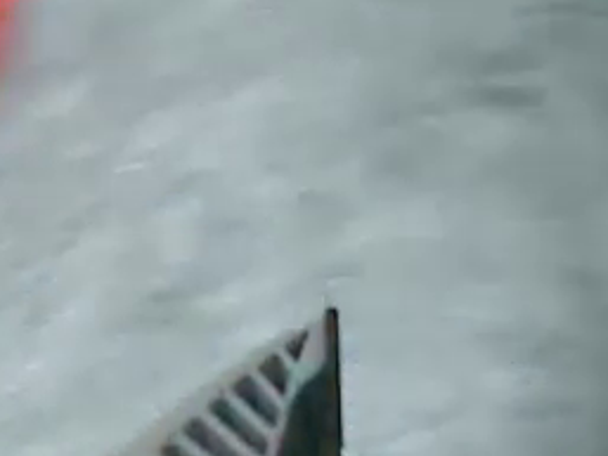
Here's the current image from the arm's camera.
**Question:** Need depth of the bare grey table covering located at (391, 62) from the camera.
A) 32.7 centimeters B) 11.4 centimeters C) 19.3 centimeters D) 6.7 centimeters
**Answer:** C

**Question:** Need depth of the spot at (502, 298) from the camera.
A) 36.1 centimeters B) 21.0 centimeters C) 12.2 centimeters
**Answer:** B

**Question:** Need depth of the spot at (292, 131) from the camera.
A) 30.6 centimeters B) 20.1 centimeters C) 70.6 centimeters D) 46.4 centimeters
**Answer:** B

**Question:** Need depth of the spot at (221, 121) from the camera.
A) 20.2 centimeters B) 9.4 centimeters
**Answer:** A

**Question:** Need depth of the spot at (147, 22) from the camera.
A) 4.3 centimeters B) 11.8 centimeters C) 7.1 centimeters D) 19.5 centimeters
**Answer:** D

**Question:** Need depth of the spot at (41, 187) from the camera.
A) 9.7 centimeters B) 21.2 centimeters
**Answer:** B

